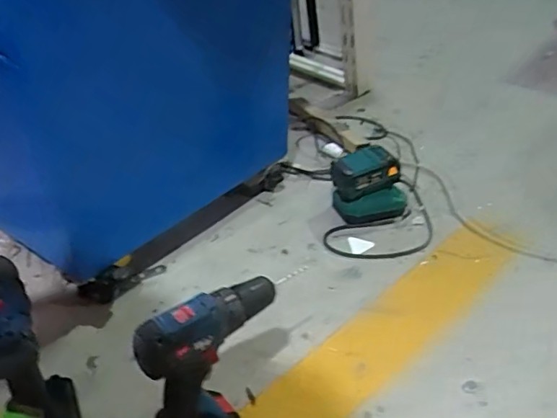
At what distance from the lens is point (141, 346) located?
18.98 inches

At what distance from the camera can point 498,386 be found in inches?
27.36

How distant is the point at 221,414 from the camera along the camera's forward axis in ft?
1.997

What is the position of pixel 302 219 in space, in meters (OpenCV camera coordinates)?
(0.048, 0.021, 1.027)

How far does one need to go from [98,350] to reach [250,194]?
0.434 m

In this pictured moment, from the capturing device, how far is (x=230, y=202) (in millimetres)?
1033

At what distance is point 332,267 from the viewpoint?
90.4 centimetres

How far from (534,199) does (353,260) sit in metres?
0.415

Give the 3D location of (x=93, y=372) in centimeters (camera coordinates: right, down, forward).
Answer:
(-24.7, 21.9, 69.6)

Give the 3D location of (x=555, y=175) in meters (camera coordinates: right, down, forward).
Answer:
(0.559, -0.068, 1.053)

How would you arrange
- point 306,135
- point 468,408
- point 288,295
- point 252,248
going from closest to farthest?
point 468,408 < point 288,295 < point 252,248 < point 306,135

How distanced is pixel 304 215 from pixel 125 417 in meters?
0.525

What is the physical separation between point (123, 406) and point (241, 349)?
17.0 centimetres

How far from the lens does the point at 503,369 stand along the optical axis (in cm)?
71.9

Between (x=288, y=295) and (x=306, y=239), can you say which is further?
(x=306, y=239)

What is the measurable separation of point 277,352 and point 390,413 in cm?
17.1

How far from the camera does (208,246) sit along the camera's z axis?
0.930 m

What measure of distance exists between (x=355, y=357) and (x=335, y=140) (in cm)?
63.4

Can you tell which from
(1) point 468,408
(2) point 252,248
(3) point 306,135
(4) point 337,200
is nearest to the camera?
(1) point 468,408

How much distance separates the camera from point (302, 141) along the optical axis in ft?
4.429

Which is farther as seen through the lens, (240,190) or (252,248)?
(240,190)

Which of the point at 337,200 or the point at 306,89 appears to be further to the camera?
the point at 306,89

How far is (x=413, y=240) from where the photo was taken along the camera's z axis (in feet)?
3.274
